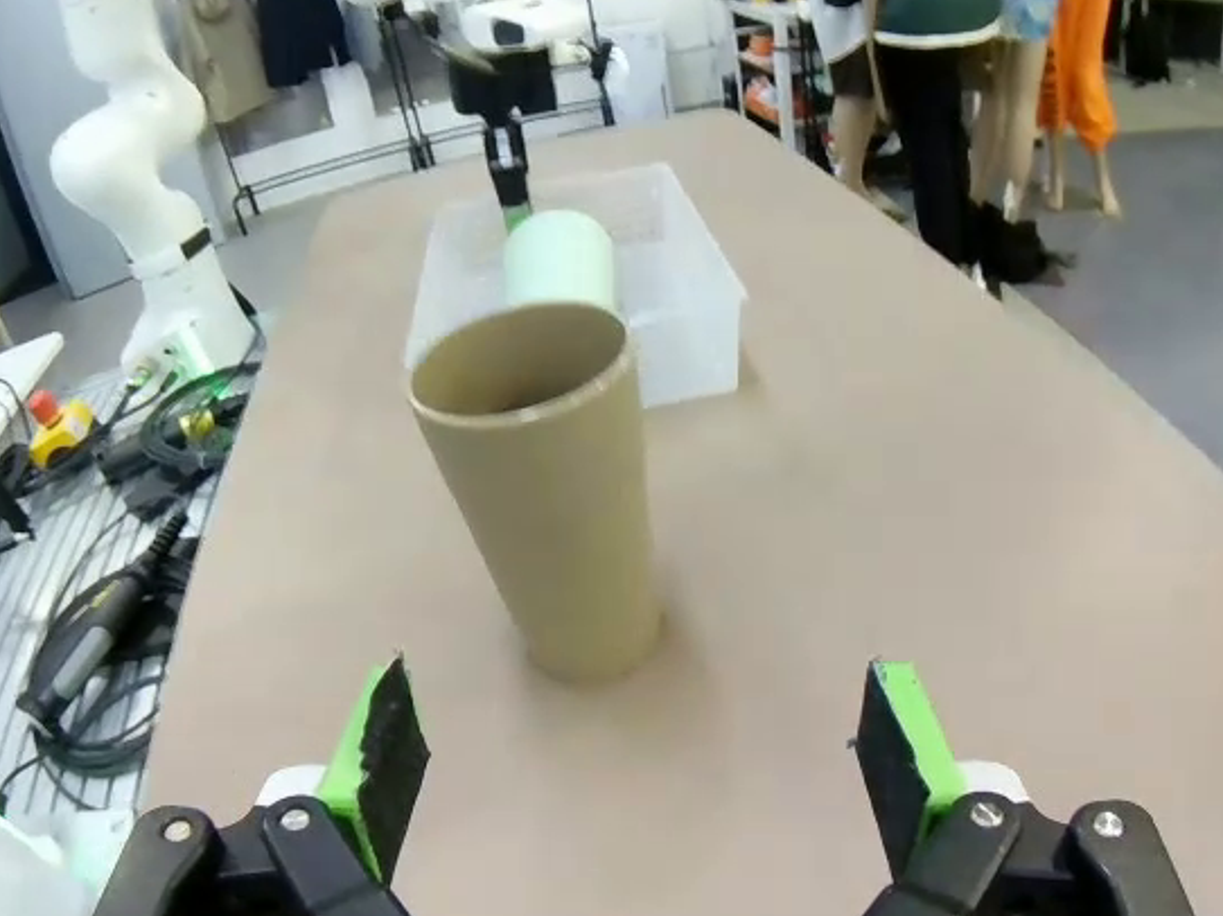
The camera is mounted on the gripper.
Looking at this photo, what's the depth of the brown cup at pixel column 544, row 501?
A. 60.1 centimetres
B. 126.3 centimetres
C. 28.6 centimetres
C.
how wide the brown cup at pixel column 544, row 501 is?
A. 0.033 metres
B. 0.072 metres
B.
